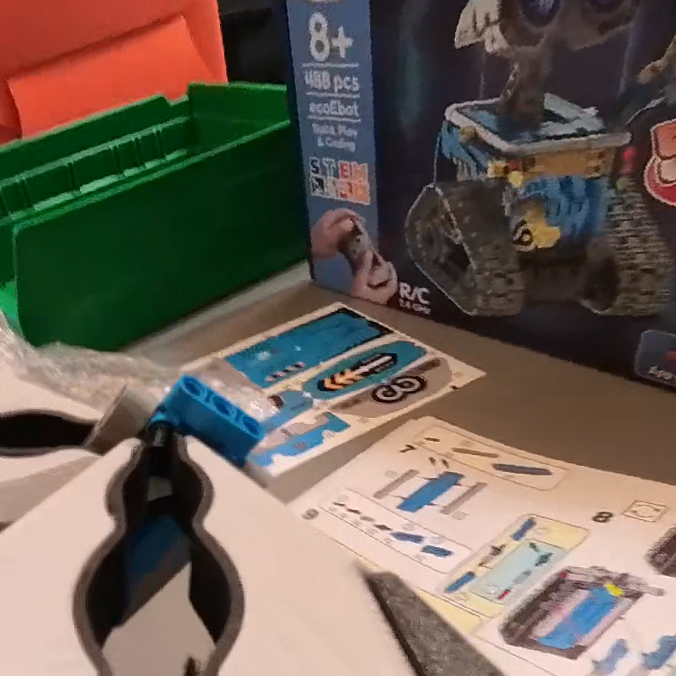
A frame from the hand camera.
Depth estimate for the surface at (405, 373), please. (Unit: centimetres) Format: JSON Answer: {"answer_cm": 41.7}
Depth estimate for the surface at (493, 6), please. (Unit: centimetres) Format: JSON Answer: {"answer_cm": 36.8}
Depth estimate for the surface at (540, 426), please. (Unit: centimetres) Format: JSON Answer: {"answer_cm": 36.8}
